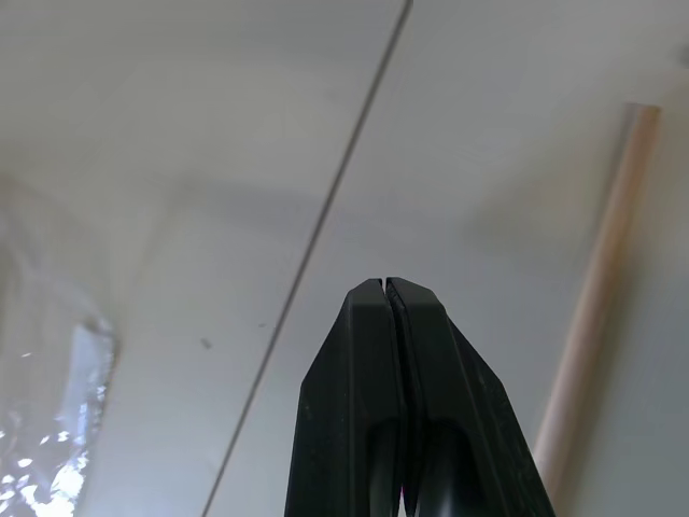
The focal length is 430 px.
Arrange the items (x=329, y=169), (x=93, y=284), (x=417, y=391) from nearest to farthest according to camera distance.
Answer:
(x=417, y=391) → (x=329, y=169) → (x=93, y=284)

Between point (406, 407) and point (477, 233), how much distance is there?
68 mm

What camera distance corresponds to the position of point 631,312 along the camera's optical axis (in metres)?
0.10

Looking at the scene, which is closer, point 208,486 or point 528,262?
point 528,262

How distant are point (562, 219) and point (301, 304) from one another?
0.08m

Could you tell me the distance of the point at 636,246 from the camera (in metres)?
0.10

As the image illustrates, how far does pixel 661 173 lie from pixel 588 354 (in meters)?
0.05

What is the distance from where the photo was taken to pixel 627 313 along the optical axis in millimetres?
105

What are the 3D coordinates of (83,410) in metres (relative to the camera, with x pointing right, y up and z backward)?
(-0.122, -0.070, -0.196)

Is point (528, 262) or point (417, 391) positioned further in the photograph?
point (528, 262)

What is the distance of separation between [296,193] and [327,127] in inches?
0.94

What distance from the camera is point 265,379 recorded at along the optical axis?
153mm

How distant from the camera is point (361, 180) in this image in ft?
0.44

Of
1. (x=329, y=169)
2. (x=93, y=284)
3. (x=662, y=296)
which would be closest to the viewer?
(x=662, y=296)

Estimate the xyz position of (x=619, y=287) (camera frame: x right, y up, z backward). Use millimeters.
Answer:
(68, -7, -105)

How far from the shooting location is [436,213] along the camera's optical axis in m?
0.12

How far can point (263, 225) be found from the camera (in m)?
0.15

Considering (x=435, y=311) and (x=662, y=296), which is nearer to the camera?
(x=435, y=311)

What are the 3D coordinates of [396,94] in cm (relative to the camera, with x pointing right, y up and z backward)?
(1.5, 5.0, -12.8)

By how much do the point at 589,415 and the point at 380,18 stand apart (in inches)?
4.97

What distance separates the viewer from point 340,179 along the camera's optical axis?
0.449 ft

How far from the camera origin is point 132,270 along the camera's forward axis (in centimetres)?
17.9
